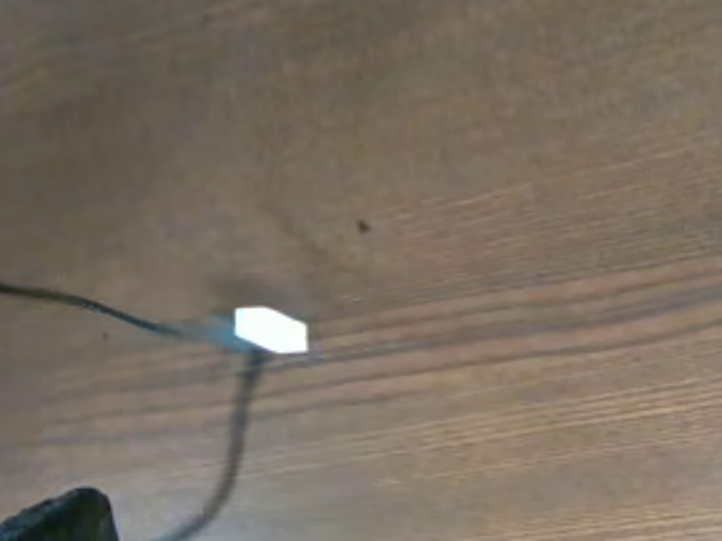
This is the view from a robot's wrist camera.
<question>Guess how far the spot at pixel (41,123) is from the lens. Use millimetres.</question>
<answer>420 millimetres</answer>
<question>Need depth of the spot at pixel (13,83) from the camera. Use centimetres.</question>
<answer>42.7 centimetres</answer>
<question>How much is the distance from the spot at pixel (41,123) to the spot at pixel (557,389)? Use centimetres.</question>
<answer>27.6 centimetres</answer>
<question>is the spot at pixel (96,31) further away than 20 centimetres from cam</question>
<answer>yep</answer>
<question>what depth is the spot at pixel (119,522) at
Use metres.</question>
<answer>0.407 metres</answer>
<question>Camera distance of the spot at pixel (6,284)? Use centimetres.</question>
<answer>43.2 centimetres</answer>
